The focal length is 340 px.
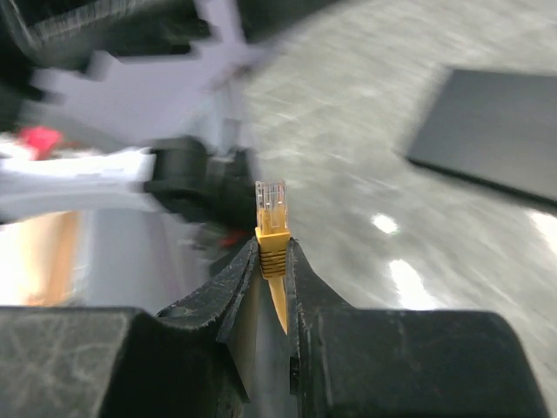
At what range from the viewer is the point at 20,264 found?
1171 millimetres

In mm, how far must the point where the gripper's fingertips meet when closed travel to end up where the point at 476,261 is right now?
219

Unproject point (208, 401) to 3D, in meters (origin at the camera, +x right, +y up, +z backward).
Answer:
(-0.014, -0.037, -0.064)

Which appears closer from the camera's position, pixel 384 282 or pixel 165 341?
pixel 165 341

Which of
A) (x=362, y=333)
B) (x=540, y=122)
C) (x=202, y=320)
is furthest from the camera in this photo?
(x=540, y=122)

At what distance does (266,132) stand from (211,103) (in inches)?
7.47

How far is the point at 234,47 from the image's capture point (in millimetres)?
596

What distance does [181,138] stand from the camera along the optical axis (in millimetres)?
389

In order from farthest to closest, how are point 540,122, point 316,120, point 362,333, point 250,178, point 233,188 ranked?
point 250,178, point 316,120, point 233,188, point 540,122, point 362,333

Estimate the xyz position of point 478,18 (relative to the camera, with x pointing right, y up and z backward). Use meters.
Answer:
(0.206, 0.201, -0.361)

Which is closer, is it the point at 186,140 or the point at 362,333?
the point at 362,333

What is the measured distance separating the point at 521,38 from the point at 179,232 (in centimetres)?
51.4

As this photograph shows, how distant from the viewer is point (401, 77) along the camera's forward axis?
1.306 feet

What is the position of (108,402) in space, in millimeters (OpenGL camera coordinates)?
(-16, -18, -31)

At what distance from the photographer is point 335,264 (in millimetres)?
372

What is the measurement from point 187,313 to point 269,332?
340mm

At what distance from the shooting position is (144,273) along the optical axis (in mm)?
597

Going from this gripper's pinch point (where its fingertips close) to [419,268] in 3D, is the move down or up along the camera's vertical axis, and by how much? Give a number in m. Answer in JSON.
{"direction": "down", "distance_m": 0.038}

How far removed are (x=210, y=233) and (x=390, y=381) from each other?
49.5 centimetres

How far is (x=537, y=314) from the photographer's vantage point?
0.825 feet

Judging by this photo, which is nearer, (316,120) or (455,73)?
(455,73)

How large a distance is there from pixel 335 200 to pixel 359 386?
14.75 inches

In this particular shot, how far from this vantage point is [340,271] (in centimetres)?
36.5

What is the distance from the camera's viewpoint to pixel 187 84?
63.8 cm

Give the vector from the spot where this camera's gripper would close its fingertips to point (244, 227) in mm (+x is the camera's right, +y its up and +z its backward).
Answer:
(-49, -9, -307)

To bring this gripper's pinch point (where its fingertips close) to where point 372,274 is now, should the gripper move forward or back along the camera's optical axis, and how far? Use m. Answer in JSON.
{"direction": "forward", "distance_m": 0.192}

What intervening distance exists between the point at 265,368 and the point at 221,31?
514 mm
